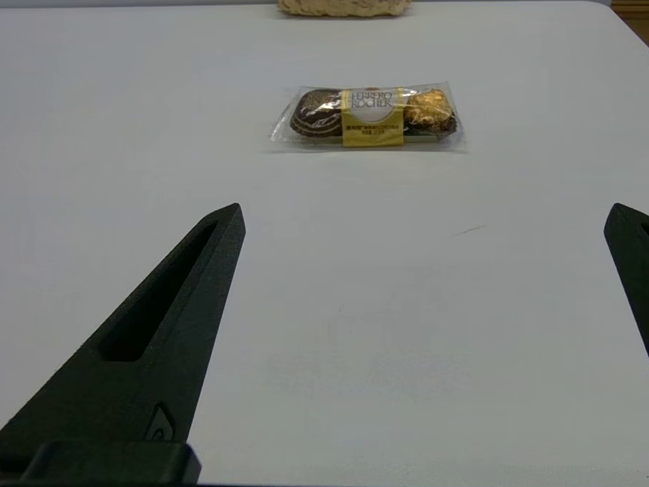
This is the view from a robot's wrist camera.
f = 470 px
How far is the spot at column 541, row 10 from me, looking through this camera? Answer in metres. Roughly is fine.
0.55 m
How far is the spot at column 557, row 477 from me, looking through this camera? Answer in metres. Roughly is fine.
0.21 m
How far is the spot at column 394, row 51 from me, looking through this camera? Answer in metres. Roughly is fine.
0.50 m
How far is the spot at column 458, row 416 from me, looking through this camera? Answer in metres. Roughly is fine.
0.24 m
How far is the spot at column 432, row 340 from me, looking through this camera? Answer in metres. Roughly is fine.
0.27 m
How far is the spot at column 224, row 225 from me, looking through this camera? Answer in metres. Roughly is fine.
0.12 m
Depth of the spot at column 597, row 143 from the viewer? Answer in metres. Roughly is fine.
0.37 m
